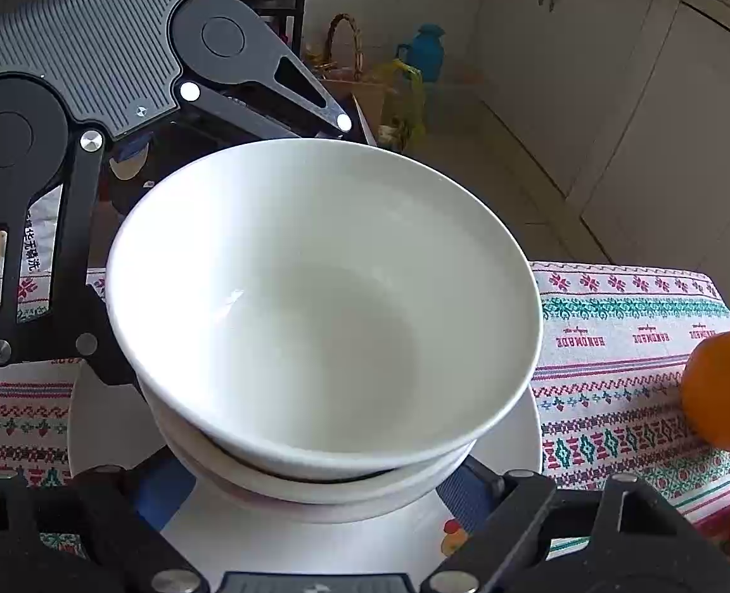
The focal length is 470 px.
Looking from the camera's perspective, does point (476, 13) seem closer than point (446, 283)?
No

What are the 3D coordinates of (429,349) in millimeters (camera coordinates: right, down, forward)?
(20, 16, 141)

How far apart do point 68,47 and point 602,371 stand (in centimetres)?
31.0

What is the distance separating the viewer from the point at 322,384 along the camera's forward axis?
0.14 m

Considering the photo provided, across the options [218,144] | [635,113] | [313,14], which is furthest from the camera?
[313,14]

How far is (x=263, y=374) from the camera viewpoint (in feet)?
0.45

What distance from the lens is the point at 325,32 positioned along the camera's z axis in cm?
147.9

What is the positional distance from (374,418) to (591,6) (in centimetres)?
135.2

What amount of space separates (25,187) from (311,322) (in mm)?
99

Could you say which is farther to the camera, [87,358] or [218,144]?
[218,144]

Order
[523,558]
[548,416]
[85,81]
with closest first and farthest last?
1. [523,558]
2. [85,81]
3. [548,416]

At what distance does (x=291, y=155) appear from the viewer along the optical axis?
14.2cm

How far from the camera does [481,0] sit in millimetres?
1471

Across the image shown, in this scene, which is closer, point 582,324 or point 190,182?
point 190,182

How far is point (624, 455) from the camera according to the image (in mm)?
226

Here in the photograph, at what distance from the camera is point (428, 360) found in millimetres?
139

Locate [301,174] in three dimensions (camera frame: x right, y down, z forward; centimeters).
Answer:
(-1.9, -3.9, 14.5)

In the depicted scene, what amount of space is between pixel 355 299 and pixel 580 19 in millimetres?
1339

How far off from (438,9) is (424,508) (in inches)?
69.23

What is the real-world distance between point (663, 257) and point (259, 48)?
42.52 inches

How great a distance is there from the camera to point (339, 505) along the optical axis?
9.2 centimetres

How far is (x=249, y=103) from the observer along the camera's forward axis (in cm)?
17.1

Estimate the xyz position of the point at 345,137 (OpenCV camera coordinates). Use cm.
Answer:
(-0.8, -6.9, 19.7)
